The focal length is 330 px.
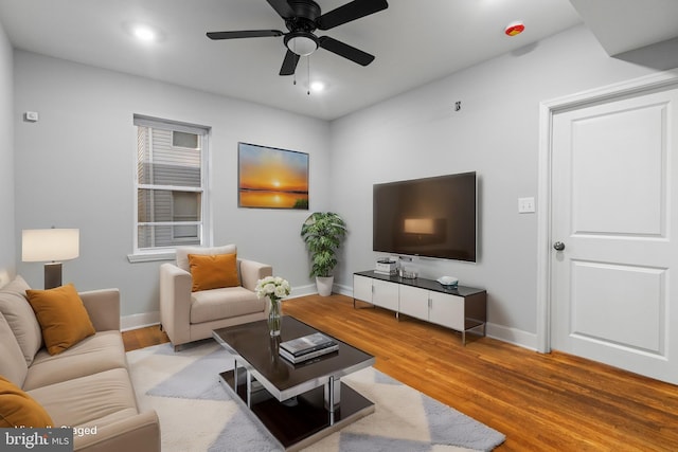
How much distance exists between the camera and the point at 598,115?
2611 mm

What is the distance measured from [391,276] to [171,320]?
7.80 feet

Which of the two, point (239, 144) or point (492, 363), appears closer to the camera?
point (492, 363)

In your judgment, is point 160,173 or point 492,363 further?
point 160,173

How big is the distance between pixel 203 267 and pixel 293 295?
1773 mm

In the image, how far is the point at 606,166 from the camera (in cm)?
258

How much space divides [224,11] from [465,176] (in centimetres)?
256

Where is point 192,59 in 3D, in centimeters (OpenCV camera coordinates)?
(-143, -163, 321)

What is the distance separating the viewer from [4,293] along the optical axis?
1801mm

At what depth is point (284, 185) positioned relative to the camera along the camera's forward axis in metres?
4.74

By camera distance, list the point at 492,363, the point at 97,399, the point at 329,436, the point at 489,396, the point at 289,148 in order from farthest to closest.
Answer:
the point at 289,148
the point at 492,363
the point at 489,396
the point at 329,436
the point at 97,399

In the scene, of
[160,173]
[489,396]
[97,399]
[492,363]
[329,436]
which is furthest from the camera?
[160,173]

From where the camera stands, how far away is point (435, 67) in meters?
3.39

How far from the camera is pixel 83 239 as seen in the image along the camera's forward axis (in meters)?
3.29

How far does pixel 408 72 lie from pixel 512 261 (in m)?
2.21

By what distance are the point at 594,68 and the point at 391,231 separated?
7.96ft

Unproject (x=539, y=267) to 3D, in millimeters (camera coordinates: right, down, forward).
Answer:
(1764, 363, 2883)

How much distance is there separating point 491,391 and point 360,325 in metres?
1.57

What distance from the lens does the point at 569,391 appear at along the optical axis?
2215mm

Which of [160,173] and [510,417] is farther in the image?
[160,173]

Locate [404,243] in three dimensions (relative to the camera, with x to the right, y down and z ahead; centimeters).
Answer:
(79, 22, 396)

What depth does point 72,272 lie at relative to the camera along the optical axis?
324 centimetres

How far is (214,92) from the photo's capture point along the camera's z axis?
405 cm
